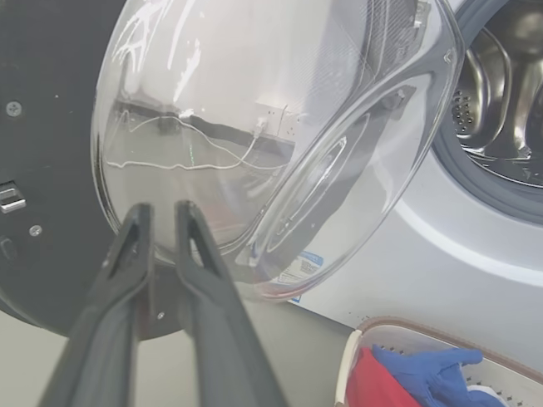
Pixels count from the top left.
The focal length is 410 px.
What distance separates the spot at pixel (528, 288) from the camera in centimetres? A rough figure will do. Leave out the unit.
61
What's the depth to the spot at pixel (353, 351) in centimetres? A rough figure will do. Leave out the unit.
55
What distance is the spot at pixel (357, 391) from the camera at in centimetres? A rough figure will do. Leave out the unit.
56
Check whether the distance from the camera to the spot at pixel (424, 221) exceeds 33 centimeters.
Yes.
Work out how far the spot at pixel (475, 346) is from the camera's viewpoint. Answer in centimetres. A rough figure will do. Leave out the unit.
62
What is the direct line distance between the spot at pixel (357, 391) and the spot at pixel (54, 346) in centimetres? A rough figure will do. Leave out the unit.
48
How far back from the lens is the spot at pixel (54, 346) in centimetres? A rough figure will do. Leave out the unit.
64
